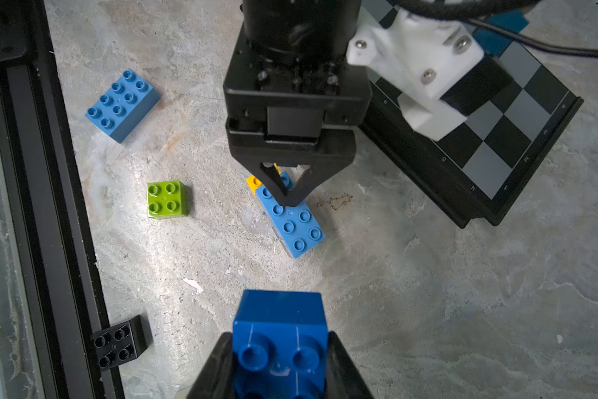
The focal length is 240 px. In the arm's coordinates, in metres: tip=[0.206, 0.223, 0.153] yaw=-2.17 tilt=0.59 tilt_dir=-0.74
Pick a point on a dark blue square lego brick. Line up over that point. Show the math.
Dark blue square lego brick: pixel (280, 330)
Spot straight below the gripper: (276, 344)
Error right in the picture ≈ 0.000 m
Error up in the picture ≈ 0.013 m
Picture right, in the arm's axes = (cos(yaw), sin(yaw)) = (cos(-2.17), sin(-2.17)) = (-0.564, -0.826)
Picture up, in the arm's axes = (-sin(yaw), cos(yaw)) = (0.826, -0.564)
Move = error right × picture right + error up × picture up = 0.000 × (-0.564, -0.826) + 0.013 × (0.826, -0.564) = (0.011, -0.007) m
New position = tip + move = (0.206, 0.223) + (0.011, -0.007) = (0.217, 0.216) m
Length of the move = √(0.011² + (-0.007)²) = 0.013 m
Lined up before moving (within 0.02 m)? 0.013 < 0.02, so yes
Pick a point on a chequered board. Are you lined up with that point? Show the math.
Chequered board: pixel (501, 146)
Spot straight below the gripper: (276, 344)
Error right in the picture ≈ 0.243 m
Error up in the picture ≈ 0.131 m
Picture right, in the arm's axes = (cos(yaw), sin(yaw)) = (cos(-2.17), sin(-2.17)) = (-0.564, -0.826)
Picture up, in the arm's axes = (-sin(yaw), cos(yaw)) = (0.826, -0.564)
Move = error right × picture right + error up × picture up = 0.243 × (-0.564, -0.826) + 0.131 × (0.826, -0.564) = (-0.029, -0.275) m
New position = tip + move = (0.206, 0.223) + (-0.029, -0.275) = (0.177, -0.052) m
Length of the move = √((-0.029)² + (-0.275)²) = 0.277 m
Lined up (within 0.02 m)? 0.277 ≥ 0.02, so no
